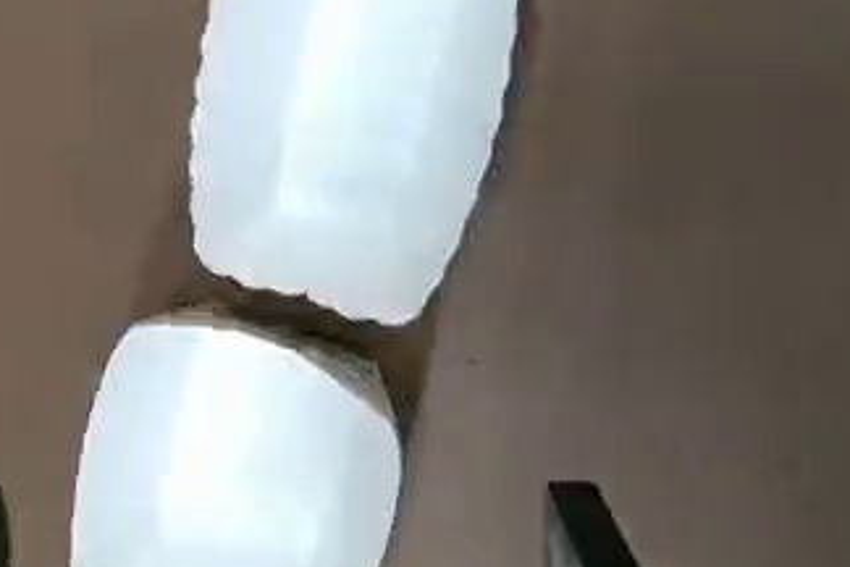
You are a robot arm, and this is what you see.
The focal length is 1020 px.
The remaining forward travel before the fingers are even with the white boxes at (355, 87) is 13.5 cm.
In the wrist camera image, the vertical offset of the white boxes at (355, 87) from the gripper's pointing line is 5.5 cm up.
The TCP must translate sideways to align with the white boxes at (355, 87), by 1.2 cm right.
